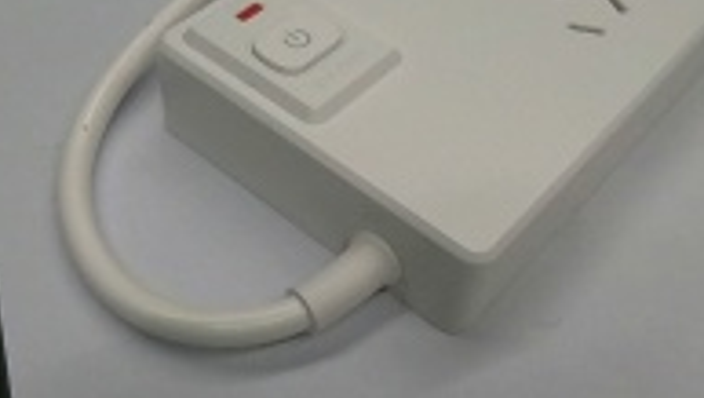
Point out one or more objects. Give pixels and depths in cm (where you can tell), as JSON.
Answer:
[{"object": "cord", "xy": [96, 253]}, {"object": "power button", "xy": [297, 49], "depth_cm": 16.9}]

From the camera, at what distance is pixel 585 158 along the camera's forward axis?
0.525 ft

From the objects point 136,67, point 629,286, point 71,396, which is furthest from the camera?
point 136,67

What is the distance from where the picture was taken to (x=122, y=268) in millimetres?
157

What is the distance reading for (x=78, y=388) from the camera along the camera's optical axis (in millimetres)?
145

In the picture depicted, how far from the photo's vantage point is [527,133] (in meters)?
0.162

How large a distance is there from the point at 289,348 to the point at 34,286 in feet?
0.176

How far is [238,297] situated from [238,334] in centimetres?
1.5

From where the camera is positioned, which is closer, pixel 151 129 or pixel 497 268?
pixel 497 268

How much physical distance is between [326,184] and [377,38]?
1.45 inches

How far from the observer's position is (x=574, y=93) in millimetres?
170

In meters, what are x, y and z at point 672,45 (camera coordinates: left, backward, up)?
(-0.072, -0.183, 0.034)

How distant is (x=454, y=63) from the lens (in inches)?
6.83

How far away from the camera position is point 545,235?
16.6cm

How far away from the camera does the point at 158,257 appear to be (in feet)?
0.544

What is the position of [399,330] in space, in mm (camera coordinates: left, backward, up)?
(-10, -158, -27)

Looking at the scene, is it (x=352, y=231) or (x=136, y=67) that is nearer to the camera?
(x=352, y=231)

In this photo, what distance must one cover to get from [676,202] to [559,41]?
4.6 cm
